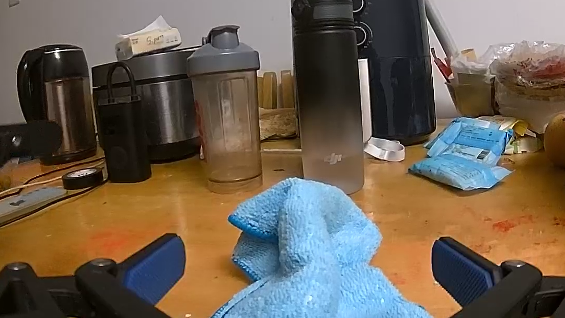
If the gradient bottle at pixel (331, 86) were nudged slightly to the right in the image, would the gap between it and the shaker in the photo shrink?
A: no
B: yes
A
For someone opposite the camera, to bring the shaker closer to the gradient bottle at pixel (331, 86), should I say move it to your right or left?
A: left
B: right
A
